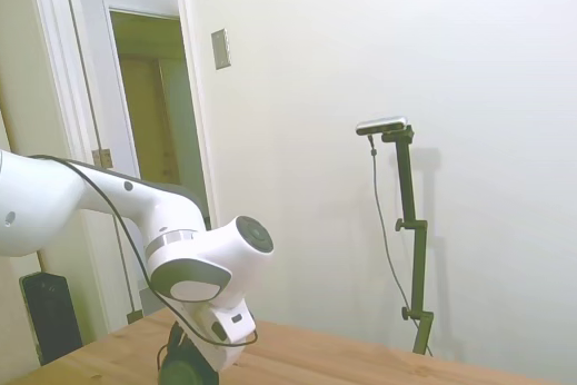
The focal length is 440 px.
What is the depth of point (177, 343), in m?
0.800
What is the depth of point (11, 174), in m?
0.430
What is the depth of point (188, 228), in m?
0.604
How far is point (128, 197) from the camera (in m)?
0.604
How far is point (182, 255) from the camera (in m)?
0.573
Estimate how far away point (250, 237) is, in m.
0.602
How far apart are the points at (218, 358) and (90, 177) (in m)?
0.353
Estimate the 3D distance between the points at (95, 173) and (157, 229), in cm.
10.9
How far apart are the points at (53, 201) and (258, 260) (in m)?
0.275
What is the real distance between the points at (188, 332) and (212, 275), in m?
0.204
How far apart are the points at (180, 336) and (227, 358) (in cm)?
12.4
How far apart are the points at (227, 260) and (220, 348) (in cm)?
18.3
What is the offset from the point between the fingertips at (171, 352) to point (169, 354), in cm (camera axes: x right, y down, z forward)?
-0.2, 0.1, -1.2
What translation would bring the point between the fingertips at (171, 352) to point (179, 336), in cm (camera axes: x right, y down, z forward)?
2.2, -3.9, -4.8
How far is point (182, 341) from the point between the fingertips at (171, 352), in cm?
6.6
